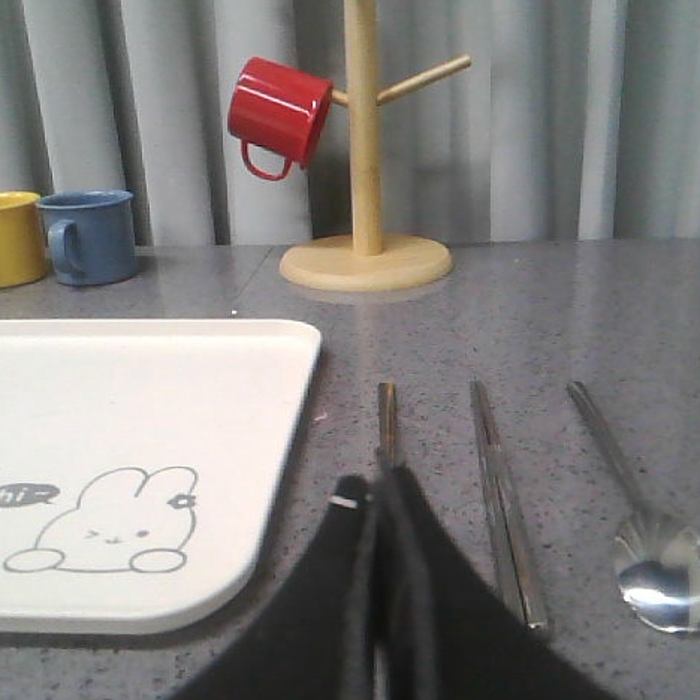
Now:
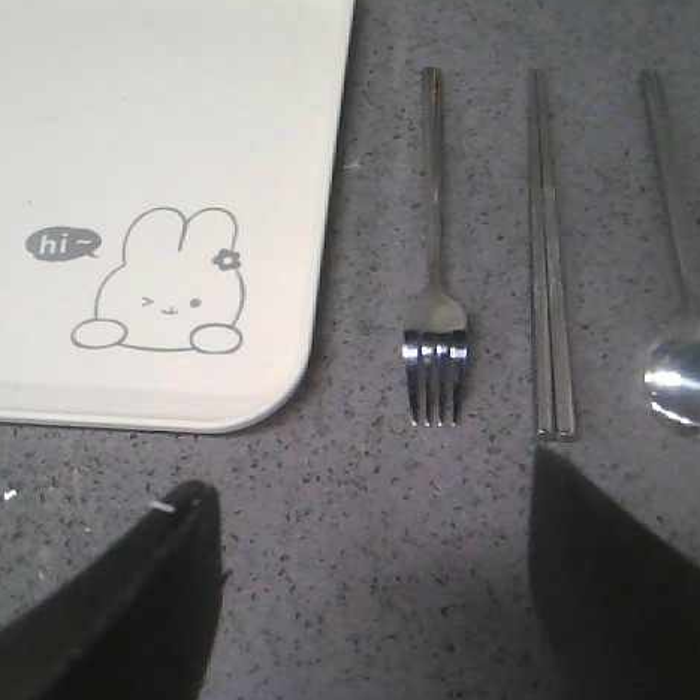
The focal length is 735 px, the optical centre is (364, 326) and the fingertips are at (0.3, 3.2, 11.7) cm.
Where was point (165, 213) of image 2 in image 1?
[128, 471]
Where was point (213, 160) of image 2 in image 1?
[182, 437]
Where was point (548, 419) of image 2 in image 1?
[517, 612]
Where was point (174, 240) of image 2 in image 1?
[132, 489]
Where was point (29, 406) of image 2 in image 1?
out of view
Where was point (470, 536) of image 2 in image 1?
out of view
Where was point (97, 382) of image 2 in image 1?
[19, 600]
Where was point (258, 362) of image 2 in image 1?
[198, 576]
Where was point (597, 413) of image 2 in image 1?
[571, 616]
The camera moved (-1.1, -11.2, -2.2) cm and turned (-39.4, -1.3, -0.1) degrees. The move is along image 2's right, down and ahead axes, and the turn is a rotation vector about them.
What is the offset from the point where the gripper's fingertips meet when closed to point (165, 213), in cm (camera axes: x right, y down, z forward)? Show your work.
Match in image 1: (128, 471)
Lens distortion: small
Corrected for the turn = (128, 471) rotated by (39.4, 1.3, 0.1) degrees = (122, -68)
Disparity in y = -68 − 213 = -281 px
Pixels from centre = -68 − 326 = -394 px
Depth = (focal length × move down − pixels from centre × move ahead) ÷ disparity = (735 × (-11.2) − (-394) × (-2.2)) ÷ (-281) = (-8232 − 866.8) ÷ (-281) = -9098.8 ÷ (-281) = 32.4 cm
Right of the camera = (x − centre x) × depth ÷ focal length = (165 − 364) × 32.4 ÷ 735 = -8.8 cm
Down from the camera = (y − centre y) × depth ÷ focal length = (213 − 326) × 32.4 ÷ 735 = -5.0 cm
Offset = (right, down, depth) − fingertips = (-8.8, -5.0, 32.4) − (0.3, 3.2, 11.7) = (-9.1, -8.2, 20.7) cm
Would closing now pinch that exact spot? no
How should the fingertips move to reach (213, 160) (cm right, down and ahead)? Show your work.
Match in image 1: (182, 437)
Lens distortion: small
Corrected for the turn = (182, 437) rotated by (39.4, 1.3, 0.1) degrees = (175, -112)
Disparity in y = -112 − 160 = -272 px
Pixels from centre = -112 − 326 = -438 px
Depth = (focal length × move down − pixels from centre × move ahead) ÷ disparity = (735 × (-11.2) − (-438) × (-2.2)) ÷ (-272) = (-8232 − 963.6) ÷ (-272) = -9195.6 ÷ (-272) = 33.8 cm
Right of the camera = (x − centre x) × depth ÷ focal length = (213 − 364) × 33.8 ÷ 735 = -6.9 cm
Down from the camera = (y − centre y) × depth ÷ focal length = (160 − 326) × 33.8 ÷ 735 = -7.6 cm
Offset = (right, down, depth) − fingertips = (-6.9, -7.6, 33.8) − (0.3, 3.2, 11.7) = (-7.2, -10.8, 22.1) cm
Would closing now pinch that exact spot? no
